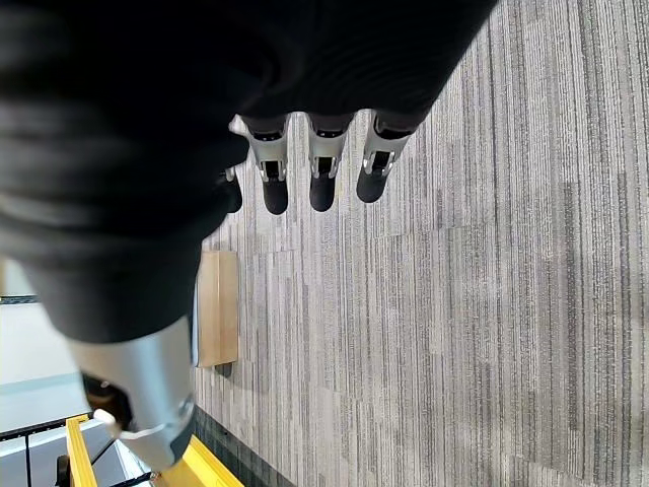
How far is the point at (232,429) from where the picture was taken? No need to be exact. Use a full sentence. The distance from the camera to the point at (232,429) is 122 centimeters.
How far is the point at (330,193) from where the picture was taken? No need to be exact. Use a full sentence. The depth of the point at (330,193) is 18 centimeters.
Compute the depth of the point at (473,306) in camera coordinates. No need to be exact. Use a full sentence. By my estimate, the point at (473,306) is 57 centimeters from the camera.
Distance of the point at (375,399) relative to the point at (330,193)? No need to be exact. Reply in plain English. Straight-line distance, the point at (330,193) to the point at (375,399): 67 centimeters.
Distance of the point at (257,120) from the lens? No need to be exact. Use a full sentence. The depth at the point at (257,120) is 10 centimeters.
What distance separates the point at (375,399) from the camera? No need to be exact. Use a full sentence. The distance between the lens and the point at (375,399) is 73 centimeters.
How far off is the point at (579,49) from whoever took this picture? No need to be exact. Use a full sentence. The distance from the camera to the point at (579,49) comes out to 45 centimeters.
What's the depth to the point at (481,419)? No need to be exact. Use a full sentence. From where the picture was taken, the point at (481,419) is about 57 centimeters away.
